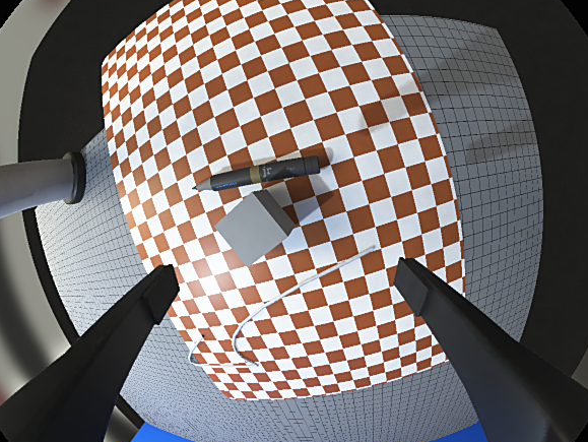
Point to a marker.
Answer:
(262, 174)

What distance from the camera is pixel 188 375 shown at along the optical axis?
0.28 meters

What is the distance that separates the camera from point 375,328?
212 mm

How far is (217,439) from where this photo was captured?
0.33 m

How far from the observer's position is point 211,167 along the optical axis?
0.667 ft

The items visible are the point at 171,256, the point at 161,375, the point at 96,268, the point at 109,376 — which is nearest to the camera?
the point at 109,376

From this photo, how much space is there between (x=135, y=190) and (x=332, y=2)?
1.038 feet

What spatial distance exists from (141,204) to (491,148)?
405mm

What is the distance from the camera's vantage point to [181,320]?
248mm

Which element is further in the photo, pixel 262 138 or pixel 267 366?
pixel 267 366

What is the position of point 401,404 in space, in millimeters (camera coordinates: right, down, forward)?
(175, 291, 234)

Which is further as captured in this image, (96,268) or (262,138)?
(96,268)

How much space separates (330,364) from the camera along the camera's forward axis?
0.751 feet

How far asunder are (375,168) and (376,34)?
0.14 m

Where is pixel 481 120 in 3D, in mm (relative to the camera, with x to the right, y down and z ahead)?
(198, -109, 155)

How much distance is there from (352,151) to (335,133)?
0.073 feet

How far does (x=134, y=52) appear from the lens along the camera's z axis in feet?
0.61

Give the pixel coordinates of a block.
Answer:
[255,227]

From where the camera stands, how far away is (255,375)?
250 mm
